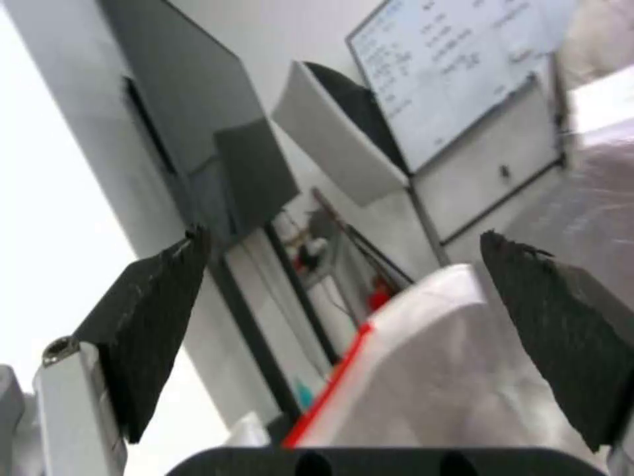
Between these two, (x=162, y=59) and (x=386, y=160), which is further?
(x=386, y=160)

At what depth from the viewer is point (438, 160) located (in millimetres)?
2945

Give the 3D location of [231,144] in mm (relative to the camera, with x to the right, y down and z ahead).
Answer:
(-294, -247, 1122)

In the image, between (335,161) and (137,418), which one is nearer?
(137,418)

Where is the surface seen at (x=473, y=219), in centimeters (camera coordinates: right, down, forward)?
(146.4, -14.3, 299.3)

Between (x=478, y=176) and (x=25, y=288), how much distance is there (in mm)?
3109

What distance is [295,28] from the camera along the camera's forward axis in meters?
2.786

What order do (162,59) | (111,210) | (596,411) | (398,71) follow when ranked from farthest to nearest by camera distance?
(398,71) > (162,59) > (111,210) > (596,411)

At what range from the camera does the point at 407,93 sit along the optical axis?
2.736m

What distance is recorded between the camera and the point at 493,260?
0.111 m

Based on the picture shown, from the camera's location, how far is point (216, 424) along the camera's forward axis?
0.793 m

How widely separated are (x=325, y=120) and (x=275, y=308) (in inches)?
30.40

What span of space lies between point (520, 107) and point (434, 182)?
86.3 cm

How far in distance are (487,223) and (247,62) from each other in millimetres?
2413

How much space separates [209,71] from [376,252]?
7.187 ft

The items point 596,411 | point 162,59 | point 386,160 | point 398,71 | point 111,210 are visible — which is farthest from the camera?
point 398,71

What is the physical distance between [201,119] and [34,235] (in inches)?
18.38

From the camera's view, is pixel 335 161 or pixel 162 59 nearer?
pixel 162 59

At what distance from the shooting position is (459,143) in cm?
291.3

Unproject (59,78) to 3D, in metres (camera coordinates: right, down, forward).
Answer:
(-0.625, -0.295, 0.784)

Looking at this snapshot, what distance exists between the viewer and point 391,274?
9.950ft

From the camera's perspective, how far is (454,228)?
3.023 m

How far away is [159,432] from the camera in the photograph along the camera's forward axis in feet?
2.681
